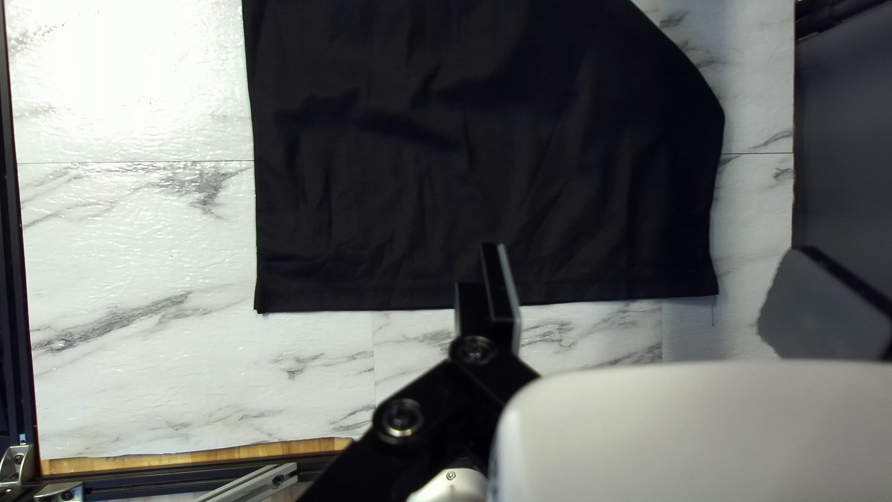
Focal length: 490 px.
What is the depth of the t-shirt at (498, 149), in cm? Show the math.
True size ≈ 47.6 cm
Edges: (254, 156), (720, 144)
Size in pixels = √((720 - 254)² + (156 - 144)²) = 466 px
Depth = focal length · true size / size in pixels = 490 · 47.6 / 466 = 50.1 cm
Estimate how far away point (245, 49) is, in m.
0.452
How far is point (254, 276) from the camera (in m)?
0.465
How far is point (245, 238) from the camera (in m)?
0.462
